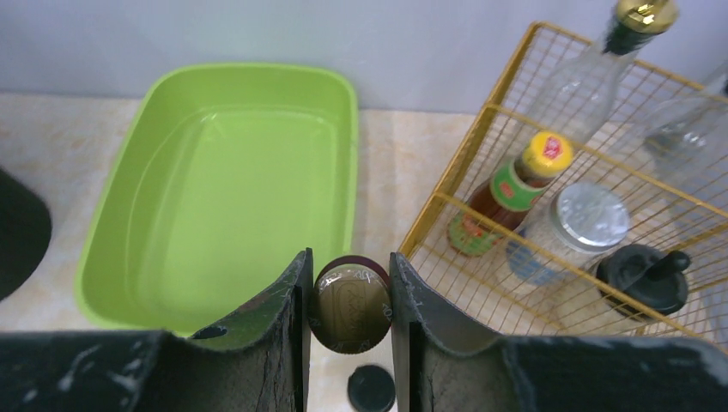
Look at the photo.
Depth estimate for the spot at pixel <91, 244>, please. Use cm. Reply in plain English.
The camera is 38.4 centimeters from the spot at pixel <91, 244>.
So is the spot at pixel <320, 322> further from the camera than 20 centimeters, would you say?
nope
Which is closest to the camera between the spot at pixel <150, 280> and the spot at pixel <122, 81>? Reply in plain English.
Should be the spot at pixel <150, 280>.
